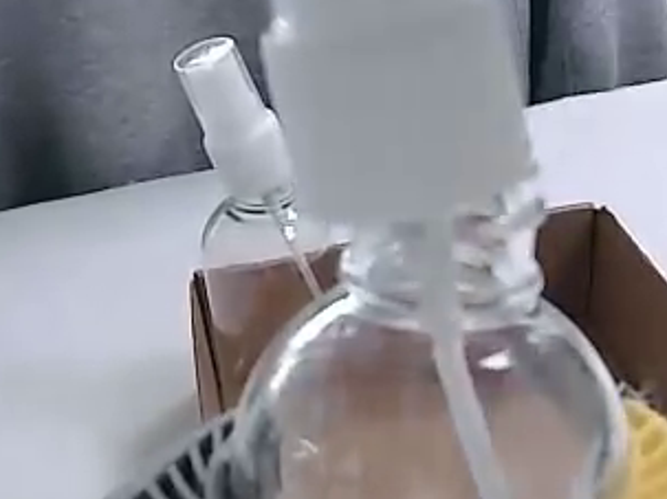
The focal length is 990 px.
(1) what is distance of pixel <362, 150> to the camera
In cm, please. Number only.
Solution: 12.3
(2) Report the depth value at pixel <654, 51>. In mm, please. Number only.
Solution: 556
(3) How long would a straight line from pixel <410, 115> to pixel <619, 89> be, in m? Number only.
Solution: 0.483
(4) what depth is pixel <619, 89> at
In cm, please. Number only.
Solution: 57.0
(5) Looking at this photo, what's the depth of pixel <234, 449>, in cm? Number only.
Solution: 14.8
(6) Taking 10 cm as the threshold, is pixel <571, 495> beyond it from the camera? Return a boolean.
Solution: True
